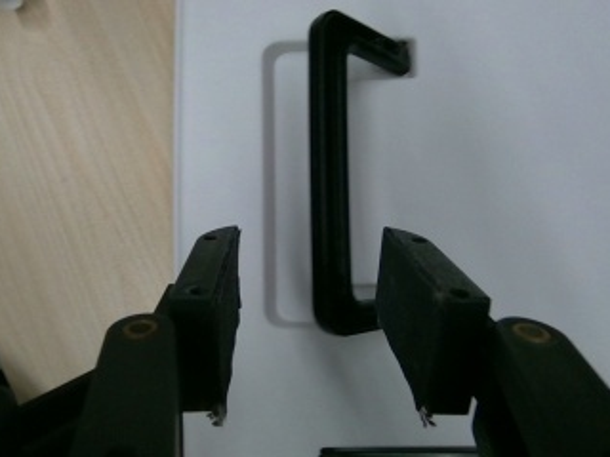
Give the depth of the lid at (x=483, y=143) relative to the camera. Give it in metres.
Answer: Somewhere near 0.167 m.
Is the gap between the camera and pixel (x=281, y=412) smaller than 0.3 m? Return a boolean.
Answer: true
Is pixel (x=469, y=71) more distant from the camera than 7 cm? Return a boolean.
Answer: true
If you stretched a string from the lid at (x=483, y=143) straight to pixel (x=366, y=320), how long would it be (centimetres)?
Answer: Somewhere around 8.9 cm.
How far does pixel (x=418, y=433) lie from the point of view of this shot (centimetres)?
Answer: Maybe 15.9 cm.
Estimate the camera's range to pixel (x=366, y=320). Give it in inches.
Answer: 5.0 in.
